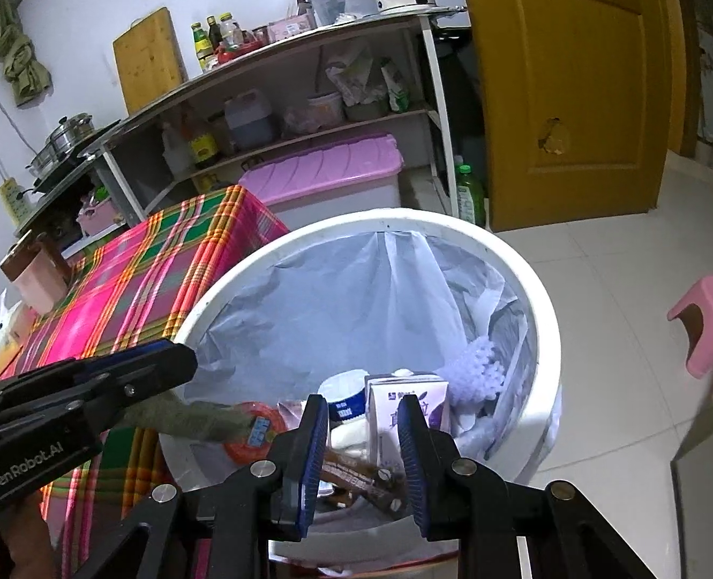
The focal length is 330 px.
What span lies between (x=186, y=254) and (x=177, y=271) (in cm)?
2.7

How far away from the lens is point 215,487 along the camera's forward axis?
0.068m

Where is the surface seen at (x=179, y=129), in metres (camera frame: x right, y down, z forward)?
(-0.661, -0.625, 1.013)

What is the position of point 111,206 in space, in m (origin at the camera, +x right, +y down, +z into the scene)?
(-0.836, -0.310, 0.880)

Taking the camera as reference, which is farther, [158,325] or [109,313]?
[109,313]

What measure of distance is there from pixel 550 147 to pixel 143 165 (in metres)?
1.373

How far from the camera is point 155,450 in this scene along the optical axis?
158 millimetres

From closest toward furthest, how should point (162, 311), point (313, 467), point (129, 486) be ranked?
point (313, 467)
point (129, 486)
point (162, 311)

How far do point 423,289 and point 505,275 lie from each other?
8.5 centimetres

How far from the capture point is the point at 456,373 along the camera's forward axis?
0.650 ft

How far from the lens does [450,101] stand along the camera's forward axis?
94.9 centimetres

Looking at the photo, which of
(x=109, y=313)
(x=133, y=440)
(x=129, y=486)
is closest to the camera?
(x=129, y=486)

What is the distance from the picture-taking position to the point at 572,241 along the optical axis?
0.921 m

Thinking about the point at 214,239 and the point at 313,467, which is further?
the point at 214,239

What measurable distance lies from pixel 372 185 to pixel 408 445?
80.9 centimetres

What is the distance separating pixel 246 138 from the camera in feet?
3.491

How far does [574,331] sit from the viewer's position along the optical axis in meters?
0.690

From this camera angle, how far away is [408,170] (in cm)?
131.9

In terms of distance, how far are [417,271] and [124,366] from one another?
0.702 feet

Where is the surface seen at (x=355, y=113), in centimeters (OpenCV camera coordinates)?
(-0.5, -59.9, 100.1)

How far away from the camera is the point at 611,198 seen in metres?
0.913

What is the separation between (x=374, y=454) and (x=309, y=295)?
0.148 metres
